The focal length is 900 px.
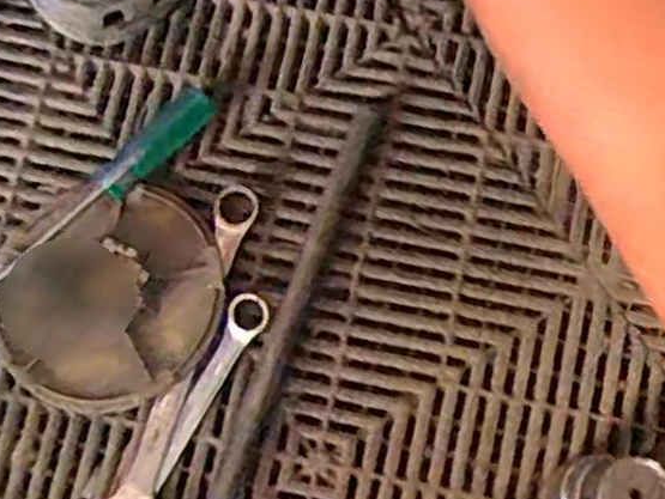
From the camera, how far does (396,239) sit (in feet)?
1.841

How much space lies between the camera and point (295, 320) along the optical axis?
535mm

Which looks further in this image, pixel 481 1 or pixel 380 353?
pixel 380 353

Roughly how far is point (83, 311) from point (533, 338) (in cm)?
27.4

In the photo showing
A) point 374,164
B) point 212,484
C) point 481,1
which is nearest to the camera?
point 481,1

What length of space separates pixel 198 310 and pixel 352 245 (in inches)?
4.02

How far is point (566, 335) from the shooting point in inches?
21.41

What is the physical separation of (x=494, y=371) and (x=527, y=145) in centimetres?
14.5

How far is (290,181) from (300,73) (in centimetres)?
7.4

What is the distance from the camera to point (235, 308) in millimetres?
541

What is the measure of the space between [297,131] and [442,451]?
8.64 inches

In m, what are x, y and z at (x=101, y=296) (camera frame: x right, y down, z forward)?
(-0.142, 0.029, 0.552)

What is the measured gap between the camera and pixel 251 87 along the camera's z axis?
0.592 meters

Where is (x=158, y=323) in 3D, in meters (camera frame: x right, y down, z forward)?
(-0.104, 0.045, 0.537)

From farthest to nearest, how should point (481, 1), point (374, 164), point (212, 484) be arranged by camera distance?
1. point (374, 164)
2. point (212, 484)
3. point (481, 1)

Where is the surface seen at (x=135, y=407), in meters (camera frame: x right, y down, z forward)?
(-0.117, 0.094, 0.532)

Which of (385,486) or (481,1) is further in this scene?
(385,486)

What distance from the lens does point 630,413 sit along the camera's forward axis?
53.1 cm

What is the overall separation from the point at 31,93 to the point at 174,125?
0.098m

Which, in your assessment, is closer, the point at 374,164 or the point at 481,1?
the point at 481,1

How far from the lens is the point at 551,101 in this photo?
1.040 ft

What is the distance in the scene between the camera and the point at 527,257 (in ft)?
1.834

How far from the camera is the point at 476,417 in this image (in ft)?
1.747
